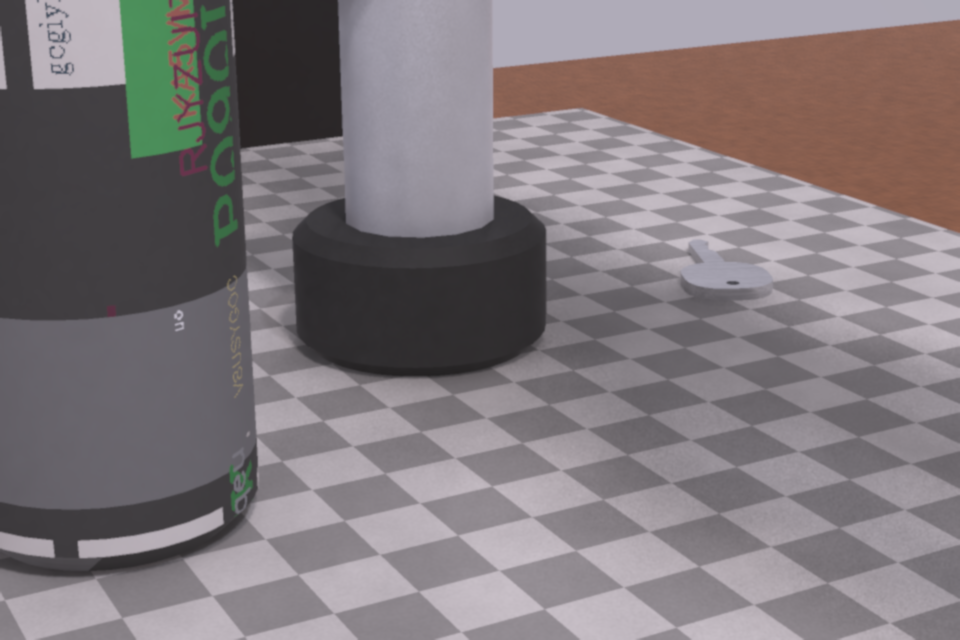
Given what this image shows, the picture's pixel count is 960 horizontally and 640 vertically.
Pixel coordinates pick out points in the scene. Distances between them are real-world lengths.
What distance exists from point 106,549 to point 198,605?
0.073ft

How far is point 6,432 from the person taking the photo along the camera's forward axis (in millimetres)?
314

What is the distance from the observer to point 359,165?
429 millimetres

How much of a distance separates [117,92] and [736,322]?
22.7cm

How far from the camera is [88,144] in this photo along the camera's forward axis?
295mm

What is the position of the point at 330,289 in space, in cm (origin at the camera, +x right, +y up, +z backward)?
(-3.9, 0.8, -42.7)

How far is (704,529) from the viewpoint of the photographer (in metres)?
0.344

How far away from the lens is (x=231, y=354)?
1.077 feet

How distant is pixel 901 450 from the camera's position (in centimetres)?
38.2

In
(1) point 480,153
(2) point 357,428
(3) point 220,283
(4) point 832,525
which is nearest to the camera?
(3) point 220,283

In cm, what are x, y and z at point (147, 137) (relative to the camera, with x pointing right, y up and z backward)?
(-6.1, 3.3, -30.0)

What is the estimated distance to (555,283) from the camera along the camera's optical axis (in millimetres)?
506

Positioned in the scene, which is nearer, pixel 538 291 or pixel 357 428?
pixel 357 428

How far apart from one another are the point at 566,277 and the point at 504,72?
196.01 inches

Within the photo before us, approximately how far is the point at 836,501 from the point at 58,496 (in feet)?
0.538

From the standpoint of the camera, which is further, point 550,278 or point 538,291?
point 550,278

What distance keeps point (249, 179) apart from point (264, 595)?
33.7 centimetres

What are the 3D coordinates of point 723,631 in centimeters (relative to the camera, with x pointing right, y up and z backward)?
(4.5, -5.8, -30.4)

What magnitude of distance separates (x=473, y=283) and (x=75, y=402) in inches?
5.37

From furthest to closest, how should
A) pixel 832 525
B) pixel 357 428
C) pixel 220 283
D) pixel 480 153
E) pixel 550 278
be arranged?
pixel 550 278, pixel 480 153, pixel 357 428, pixel 832 525, pixel 220 283

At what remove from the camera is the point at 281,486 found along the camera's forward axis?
1.200 ft

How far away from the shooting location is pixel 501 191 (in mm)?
613
